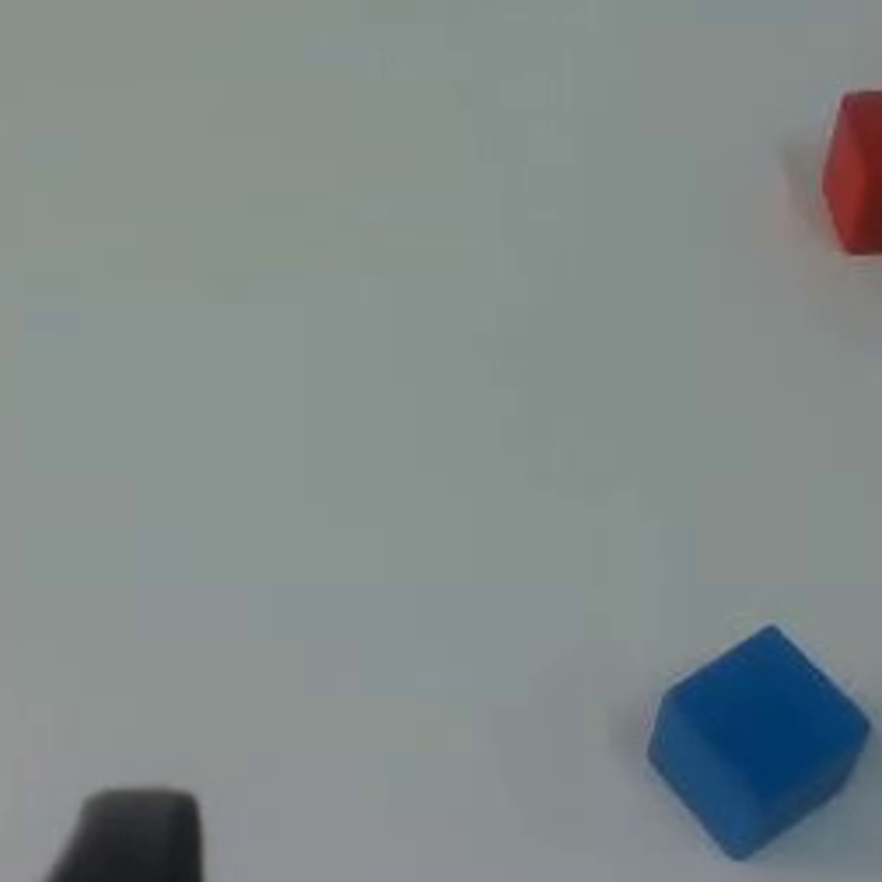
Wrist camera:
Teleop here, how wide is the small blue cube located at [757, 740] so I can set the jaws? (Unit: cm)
About 4 centimeters.
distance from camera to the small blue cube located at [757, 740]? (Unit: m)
Somewhere near 0.42 meters.
